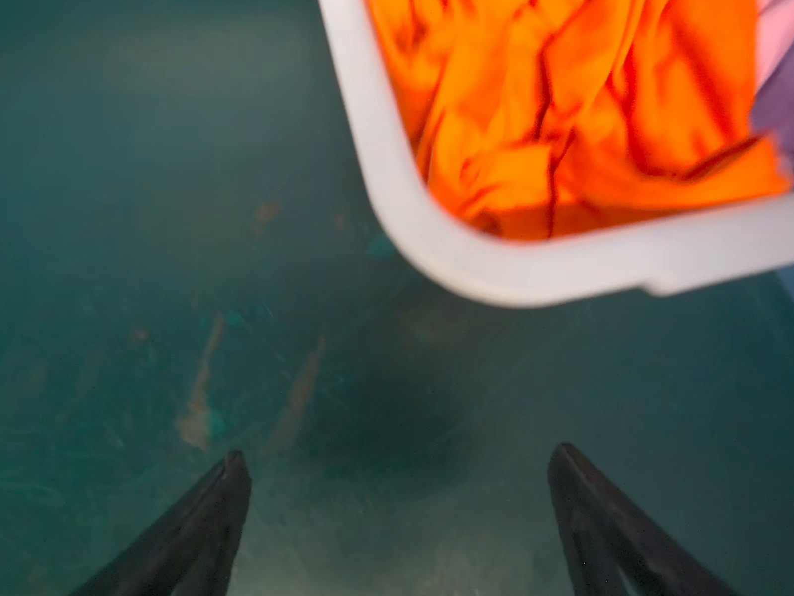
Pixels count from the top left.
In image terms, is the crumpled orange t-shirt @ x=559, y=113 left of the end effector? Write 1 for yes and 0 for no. 0
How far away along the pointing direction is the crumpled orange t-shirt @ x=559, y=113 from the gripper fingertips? About 114 millimetres along the axis.
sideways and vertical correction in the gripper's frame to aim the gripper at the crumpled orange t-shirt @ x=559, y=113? Go 82 millimetres right and 82 millimetres up.
